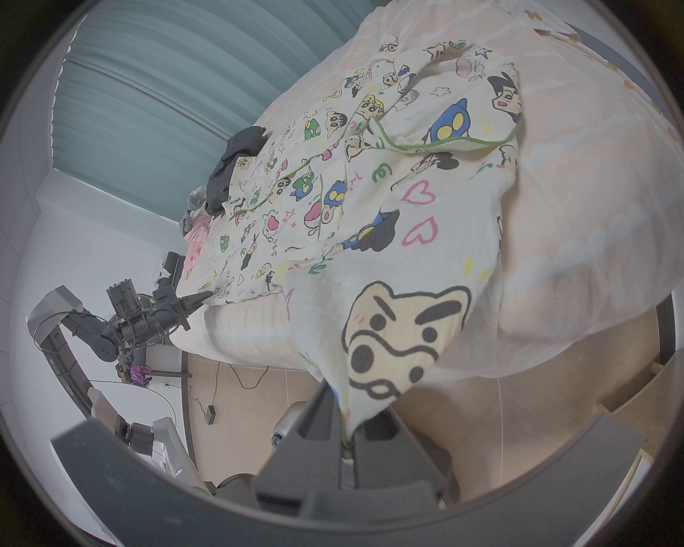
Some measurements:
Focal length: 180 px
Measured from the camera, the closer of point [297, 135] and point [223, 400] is point [297, 135].
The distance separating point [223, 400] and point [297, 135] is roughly one hundred sixty-seven centimetres.
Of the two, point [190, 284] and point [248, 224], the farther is point [190, 284].
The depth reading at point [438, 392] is forty-one centimetres.
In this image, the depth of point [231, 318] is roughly twenty-eight centimetres.
